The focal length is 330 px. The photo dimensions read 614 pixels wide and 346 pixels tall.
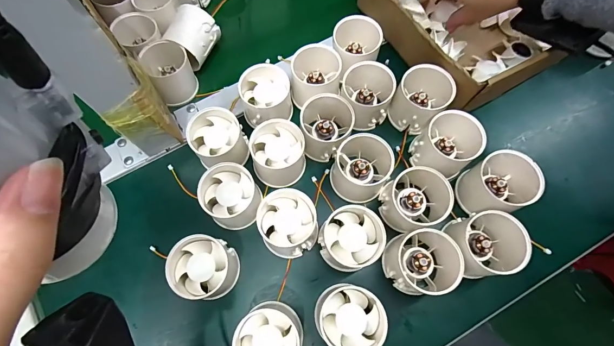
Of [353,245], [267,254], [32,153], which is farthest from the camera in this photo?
[267,254]

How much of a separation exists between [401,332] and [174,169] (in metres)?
0.274

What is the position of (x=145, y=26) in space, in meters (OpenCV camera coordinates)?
(-0.199, -0.180, 0.389)

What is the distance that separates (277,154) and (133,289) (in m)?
0.187

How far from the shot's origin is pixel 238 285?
31.3cm

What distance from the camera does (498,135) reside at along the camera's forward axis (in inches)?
14.60

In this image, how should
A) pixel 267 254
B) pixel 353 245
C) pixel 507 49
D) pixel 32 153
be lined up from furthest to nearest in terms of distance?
pixel 507 49, pixel 267 254, pixel 353 245, pixel 32 153

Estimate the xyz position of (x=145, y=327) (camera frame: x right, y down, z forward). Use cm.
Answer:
(-15.0, 14.3, 29.5)

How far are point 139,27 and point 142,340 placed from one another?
344 millimetres

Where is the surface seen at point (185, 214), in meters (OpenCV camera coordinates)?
(-0.131, 0.045, 0.344)

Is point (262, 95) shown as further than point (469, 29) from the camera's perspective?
No

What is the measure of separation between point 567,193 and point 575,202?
0.036 feet

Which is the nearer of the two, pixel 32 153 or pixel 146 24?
pixel 32 153

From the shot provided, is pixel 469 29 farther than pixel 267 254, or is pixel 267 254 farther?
pixel 469 29

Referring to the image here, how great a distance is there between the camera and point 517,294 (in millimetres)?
307

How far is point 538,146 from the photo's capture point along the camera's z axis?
367 mm

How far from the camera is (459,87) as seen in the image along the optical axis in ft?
1.063

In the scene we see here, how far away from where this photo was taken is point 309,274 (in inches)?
12.50

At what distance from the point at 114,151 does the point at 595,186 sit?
0.509m

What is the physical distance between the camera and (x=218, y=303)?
1.002ft

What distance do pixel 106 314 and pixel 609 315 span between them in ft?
4.316

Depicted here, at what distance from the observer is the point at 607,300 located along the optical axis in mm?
1014

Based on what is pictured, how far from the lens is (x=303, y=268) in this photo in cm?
31.8
